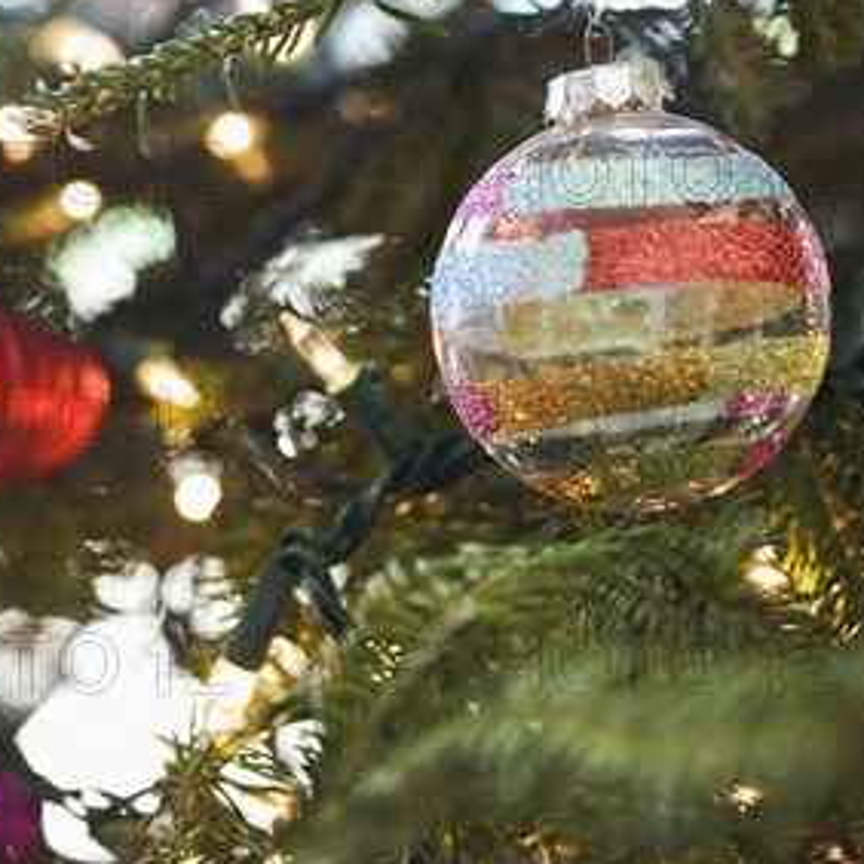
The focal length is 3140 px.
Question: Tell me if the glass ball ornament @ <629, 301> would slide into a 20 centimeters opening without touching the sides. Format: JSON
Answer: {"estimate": true}

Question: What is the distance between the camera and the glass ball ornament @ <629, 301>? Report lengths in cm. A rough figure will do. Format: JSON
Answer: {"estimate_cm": 61}

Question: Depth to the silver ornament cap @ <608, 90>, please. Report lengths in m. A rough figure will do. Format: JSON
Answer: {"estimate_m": 0.65}

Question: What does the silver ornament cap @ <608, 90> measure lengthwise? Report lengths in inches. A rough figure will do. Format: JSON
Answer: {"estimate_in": 1}

